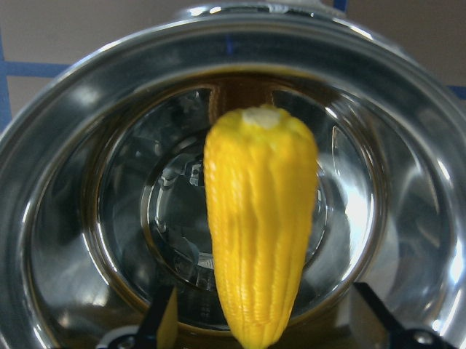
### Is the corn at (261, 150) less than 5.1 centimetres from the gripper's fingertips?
no

